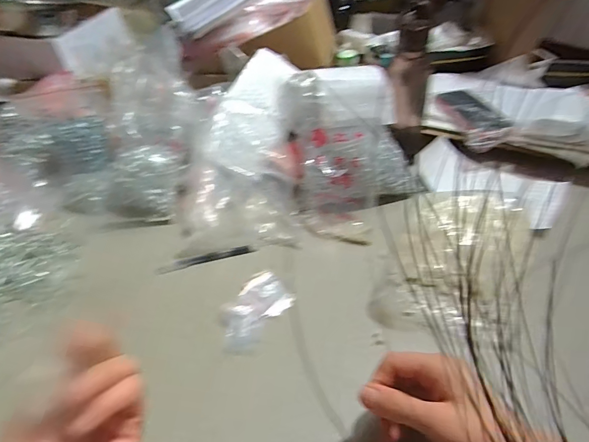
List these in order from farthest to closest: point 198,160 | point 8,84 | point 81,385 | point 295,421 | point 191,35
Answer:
point 8,84 → point 191,35 → point 198,160 → point 295,421 → point 81,385

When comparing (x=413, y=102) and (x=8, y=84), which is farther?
(x=8, y=84)

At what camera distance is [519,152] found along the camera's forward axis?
0.636m

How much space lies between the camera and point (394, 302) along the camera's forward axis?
45.7 centimetres

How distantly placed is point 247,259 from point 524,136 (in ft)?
1.591

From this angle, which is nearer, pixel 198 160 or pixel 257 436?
pixel 257 436

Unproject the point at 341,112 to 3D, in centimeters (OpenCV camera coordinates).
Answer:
(6.8, -15.6, 55.4)

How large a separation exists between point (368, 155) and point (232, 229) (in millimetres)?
230

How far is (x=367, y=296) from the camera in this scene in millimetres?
468

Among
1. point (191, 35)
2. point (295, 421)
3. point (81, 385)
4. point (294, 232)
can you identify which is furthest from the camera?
point (191, 35)

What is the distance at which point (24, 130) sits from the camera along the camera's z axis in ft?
2.414

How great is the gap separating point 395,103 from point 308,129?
0.467 ft

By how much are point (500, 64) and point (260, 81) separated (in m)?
0.514

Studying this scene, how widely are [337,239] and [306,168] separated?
116 millimetres

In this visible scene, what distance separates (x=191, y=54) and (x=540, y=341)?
0.743 meters

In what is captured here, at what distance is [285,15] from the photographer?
0.747 m

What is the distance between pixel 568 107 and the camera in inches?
25.23

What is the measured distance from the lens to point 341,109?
0.552 m

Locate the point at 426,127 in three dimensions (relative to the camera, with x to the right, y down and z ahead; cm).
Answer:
(23.0, -16.3, 67.1)

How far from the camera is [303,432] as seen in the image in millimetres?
362

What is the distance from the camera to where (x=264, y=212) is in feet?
1.922

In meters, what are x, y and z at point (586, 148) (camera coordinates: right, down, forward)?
(0.466, -0.116, 0.613)

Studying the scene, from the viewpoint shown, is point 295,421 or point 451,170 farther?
point 451,170
